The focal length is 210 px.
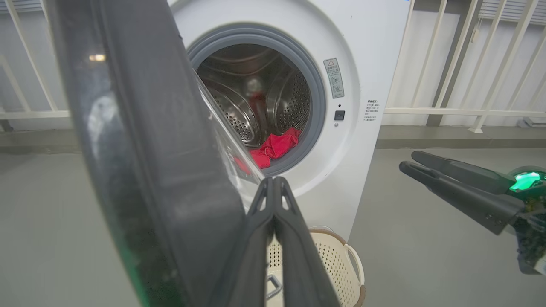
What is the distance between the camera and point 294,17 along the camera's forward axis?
0.38 meters

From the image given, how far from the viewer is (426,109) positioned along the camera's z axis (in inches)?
55.32

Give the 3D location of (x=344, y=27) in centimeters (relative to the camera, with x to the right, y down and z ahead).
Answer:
(13.1, -22.4, 37.8)

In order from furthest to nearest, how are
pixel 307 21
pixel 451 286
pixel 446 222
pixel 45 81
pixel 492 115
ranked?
pixel 492 115
pixel 45 81
pixel 446 222
pixel 451 286
pixel 307 21

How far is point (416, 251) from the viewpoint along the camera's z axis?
0.68 metres

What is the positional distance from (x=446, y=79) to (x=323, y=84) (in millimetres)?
1394

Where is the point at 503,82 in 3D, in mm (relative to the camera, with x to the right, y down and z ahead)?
(1529, -443, 1302)

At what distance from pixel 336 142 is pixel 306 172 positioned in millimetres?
108

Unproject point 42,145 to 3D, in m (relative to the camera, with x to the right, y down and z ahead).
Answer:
(-1.359, -0.023, 1.167)

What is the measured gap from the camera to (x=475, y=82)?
52.27 inches

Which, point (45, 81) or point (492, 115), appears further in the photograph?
point (492, 115)

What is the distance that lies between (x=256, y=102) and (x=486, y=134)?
65.13 inches

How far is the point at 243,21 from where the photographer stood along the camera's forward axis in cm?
37.5

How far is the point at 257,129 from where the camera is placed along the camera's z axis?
0.85 metres

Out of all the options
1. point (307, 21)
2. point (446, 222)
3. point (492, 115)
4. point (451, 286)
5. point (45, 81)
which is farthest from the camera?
point (492, 115)

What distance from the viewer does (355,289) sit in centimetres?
48.1

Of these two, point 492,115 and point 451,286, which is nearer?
point 451,286

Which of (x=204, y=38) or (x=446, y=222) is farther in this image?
(x=446, y=222)

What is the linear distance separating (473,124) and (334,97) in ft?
5.51

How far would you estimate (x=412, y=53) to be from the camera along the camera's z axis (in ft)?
4.18

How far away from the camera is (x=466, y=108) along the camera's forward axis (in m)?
1.42

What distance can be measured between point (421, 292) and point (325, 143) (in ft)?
1.67

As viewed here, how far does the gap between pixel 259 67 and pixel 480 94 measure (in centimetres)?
160.5
